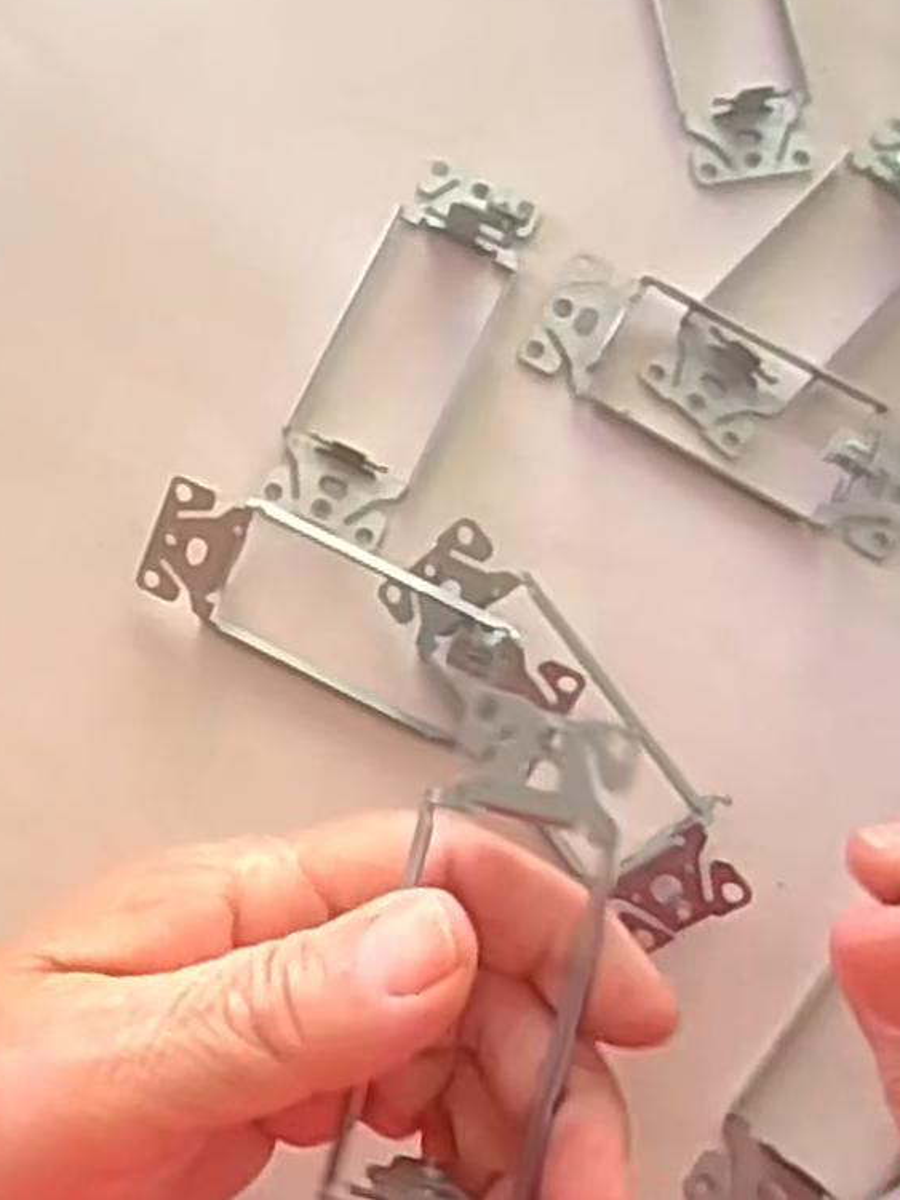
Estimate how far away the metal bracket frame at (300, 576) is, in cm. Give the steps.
Opposite edges: (161, 497), (572, 705)
Actual size ≈ 11.2 cm
Size in the image = √((572 − 161)² + (705 − 497)²) = 461 px
Focal length ≈ 1270 px
Distance = focal length × actual size ÷ size in the image = 1270 × 11.2 ÷ 461 = 30.9 cm
